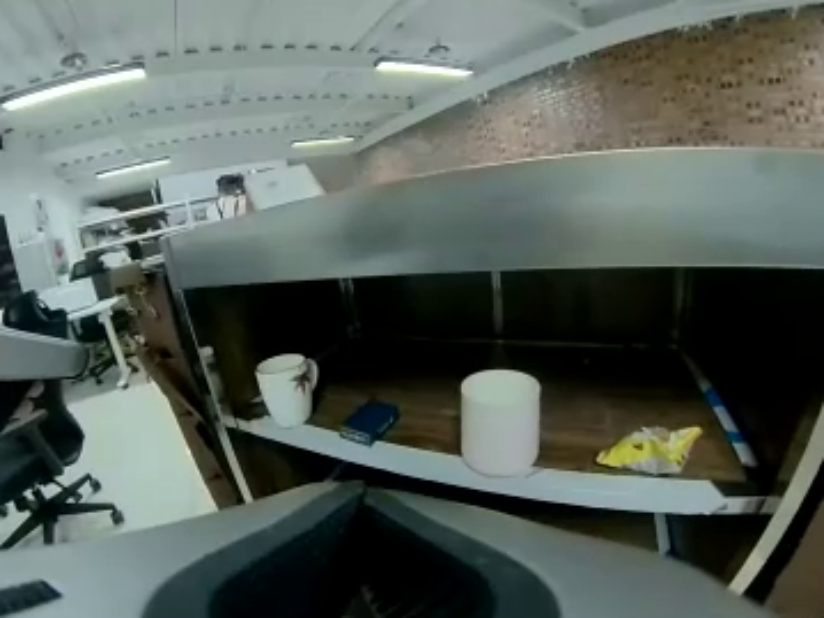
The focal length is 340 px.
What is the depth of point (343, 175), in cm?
567.6
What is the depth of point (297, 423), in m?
0.497
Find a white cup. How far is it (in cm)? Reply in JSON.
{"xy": [499, 400], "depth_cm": 32.7}
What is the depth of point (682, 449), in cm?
25.9
